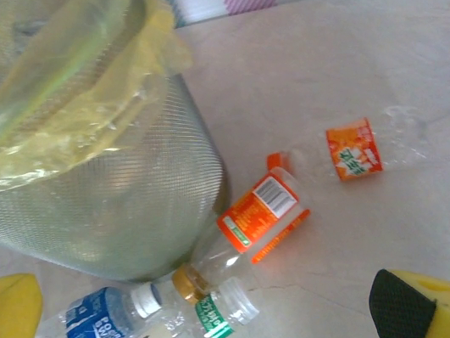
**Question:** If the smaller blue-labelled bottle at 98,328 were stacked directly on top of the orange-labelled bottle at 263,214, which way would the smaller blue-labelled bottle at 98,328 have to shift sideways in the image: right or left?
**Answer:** Right

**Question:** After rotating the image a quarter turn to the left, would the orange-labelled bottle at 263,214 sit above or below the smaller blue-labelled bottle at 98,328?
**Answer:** Above

